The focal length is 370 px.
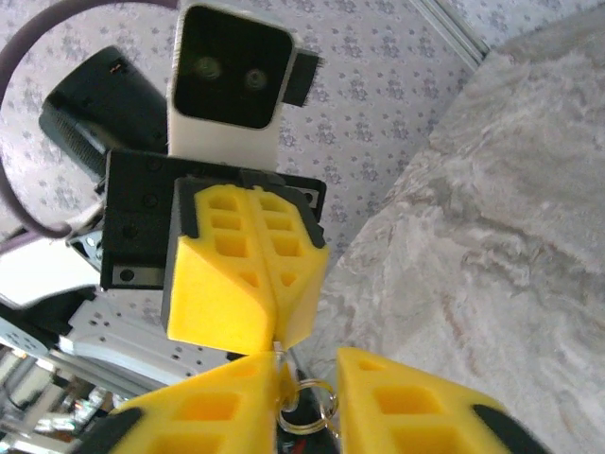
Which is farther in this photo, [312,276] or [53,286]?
[53,286]

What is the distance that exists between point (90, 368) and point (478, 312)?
0.636 meters

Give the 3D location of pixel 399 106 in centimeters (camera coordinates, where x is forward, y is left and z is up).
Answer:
(81.2, -21.1, 26.7)

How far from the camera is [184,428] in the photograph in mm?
59

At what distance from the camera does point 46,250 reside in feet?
1.010

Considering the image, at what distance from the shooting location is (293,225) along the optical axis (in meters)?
0.133

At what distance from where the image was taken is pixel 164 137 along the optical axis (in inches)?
8.46

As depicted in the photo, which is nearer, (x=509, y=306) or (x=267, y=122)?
(x=267, y=122)

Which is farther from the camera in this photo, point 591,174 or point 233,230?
point 591,174

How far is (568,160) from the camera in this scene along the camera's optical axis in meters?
0.423

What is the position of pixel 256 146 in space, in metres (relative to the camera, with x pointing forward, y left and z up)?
(0.162, 0.021, 0.036)

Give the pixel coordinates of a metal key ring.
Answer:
(309, 417)

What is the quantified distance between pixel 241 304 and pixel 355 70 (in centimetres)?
77.1

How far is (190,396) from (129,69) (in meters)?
0.201

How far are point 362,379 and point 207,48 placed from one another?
11.9 cm

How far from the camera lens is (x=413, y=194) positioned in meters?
0.667

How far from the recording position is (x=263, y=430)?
0.201ft

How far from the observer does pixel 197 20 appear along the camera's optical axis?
12.4 cm
